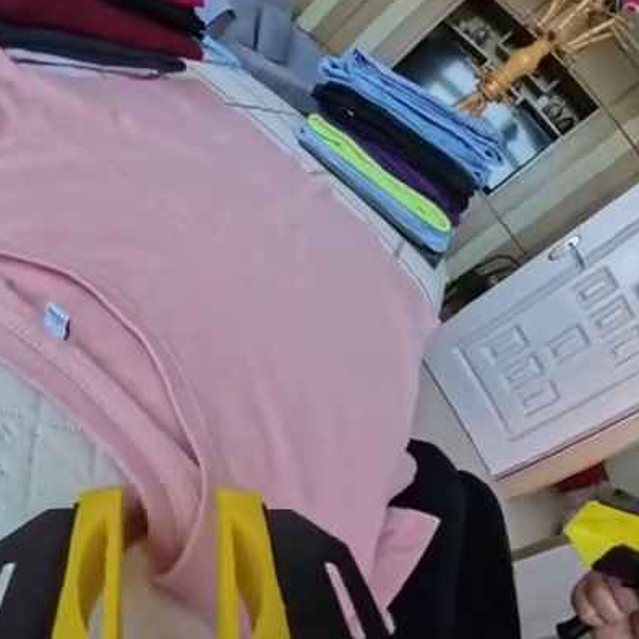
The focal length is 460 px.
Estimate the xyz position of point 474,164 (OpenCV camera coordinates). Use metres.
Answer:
(0.424, -0.426, 1.248)

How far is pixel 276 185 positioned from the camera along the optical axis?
0.788 m

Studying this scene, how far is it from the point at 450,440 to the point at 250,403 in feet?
9.687

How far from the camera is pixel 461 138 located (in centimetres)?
122.9

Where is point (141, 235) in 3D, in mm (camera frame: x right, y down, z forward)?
(-150, -81, 400)

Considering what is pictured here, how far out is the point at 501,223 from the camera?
191.94 inches

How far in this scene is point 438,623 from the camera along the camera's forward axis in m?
0.487

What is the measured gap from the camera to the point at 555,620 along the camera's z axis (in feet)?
4.930

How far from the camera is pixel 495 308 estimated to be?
3184 millimetres

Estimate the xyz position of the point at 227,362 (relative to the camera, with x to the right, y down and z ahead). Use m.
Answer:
(-0.072, 0.033, 0.363)

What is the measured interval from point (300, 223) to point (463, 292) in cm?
347.7

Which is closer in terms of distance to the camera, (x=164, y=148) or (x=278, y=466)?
(x=278, y=466)

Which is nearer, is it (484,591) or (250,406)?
(250,406)

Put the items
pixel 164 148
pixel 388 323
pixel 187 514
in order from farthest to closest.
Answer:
pixel 388 323
pixel 164 148
pixel 187 514

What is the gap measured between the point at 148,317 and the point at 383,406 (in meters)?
0.306

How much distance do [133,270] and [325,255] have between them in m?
0.392

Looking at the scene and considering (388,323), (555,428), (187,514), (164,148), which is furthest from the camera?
(555,428)

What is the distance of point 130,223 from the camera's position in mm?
403

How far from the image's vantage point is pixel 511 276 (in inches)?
121.35

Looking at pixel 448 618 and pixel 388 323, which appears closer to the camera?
pixel 448 618

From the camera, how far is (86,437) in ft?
0.730

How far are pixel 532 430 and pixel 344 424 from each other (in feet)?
10.576

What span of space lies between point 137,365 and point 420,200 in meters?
1.133
